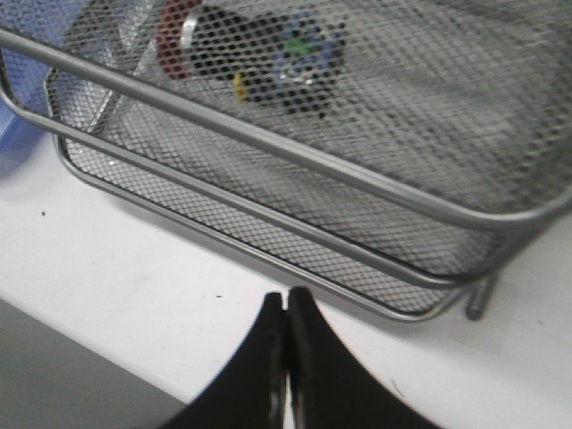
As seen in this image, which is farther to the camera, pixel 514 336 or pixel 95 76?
pixel 514 336

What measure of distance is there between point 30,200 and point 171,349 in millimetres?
150

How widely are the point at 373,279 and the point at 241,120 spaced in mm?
132

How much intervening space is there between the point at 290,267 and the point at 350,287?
3.2cm

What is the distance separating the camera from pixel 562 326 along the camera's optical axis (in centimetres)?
24.4

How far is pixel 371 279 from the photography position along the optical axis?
0.229 metres

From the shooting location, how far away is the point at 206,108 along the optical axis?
13.3 cm

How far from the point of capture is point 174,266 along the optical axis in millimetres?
282

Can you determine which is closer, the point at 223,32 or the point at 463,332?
the point at 223,32

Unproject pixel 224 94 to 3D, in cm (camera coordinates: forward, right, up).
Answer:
(18.9, -2.5, 4.7)

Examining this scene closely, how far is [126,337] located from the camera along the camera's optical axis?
27.1cm

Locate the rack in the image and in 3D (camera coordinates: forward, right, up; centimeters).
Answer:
(269,144), at (12.5, -0.4, 1.7)

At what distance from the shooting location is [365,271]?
23.7 centimetres

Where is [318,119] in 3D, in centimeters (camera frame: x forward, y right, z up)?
(17.0, 1.4, 3.3)

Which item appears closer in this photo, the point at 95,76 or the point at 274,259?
the point at 95,76

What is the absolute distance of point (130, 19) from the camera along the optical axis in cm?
25.6

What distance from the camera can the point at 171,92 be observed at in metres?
0.139

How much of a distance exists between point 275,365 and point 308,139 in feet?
0.224
